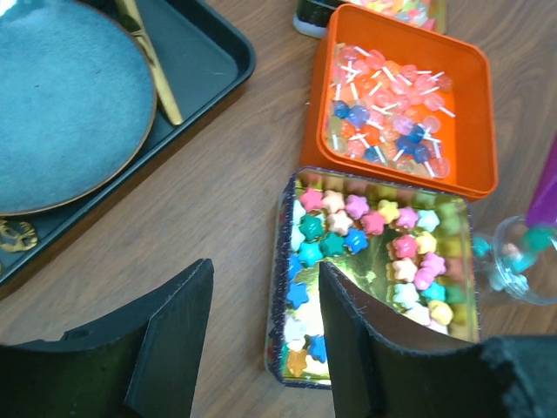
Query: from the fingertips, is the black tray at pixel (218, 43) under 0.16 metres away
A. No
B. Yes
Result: A. No
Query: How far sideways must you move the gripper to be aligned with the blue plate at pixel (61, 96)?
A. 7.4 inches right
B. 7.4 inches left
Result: B. 7.4 inches left
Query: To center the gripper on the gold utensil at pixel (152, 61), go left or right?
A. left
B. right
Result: A. left
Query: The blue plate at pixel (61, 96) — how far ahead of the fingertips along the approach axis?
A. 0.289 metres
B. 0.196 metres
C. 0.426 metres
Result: B. 0.196 metres
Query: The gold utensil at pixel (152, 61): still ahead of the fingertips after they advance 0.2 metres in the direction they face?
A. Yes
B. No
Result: A. Yes
